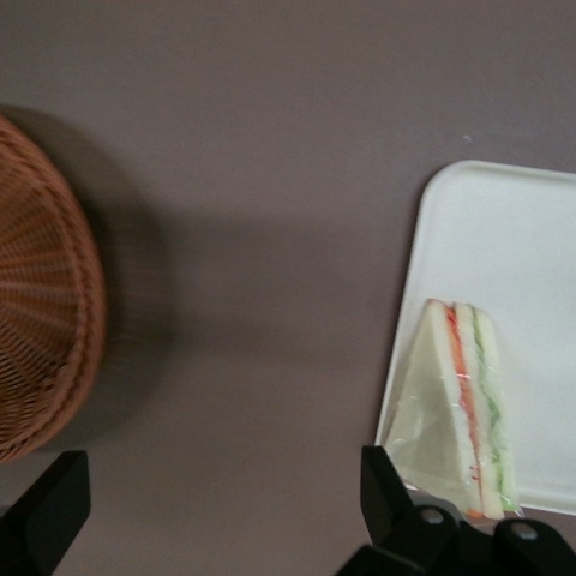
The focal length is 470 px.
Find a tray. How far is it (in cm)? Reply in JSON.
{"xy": [563, 255], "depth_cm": 34.4}
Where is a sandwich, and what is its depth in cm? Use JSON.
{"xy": [447, 443], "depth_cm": 33.6}
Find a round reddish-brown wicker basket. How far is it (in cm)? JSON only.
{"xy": [6, 299], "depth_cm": 37.6}
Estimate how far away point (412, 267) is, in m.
0.354
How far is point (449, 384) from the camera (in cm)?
33.3
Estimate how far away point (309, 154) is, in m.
0.347
